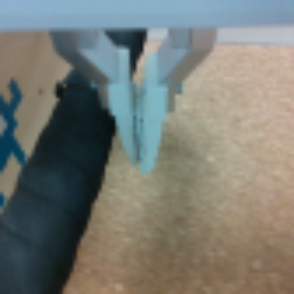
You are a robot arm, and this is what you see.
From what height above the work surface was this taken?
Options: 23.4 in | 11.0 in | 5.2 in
11.0 in
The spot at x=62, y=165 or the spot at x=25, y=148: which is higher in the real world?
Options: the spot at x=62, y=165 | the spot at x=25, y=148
the spot at x=62, y=165
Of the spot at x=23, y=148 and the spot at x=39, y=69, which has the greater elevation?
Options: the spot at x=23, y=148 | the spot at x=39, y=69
the spot at x=39, y=69
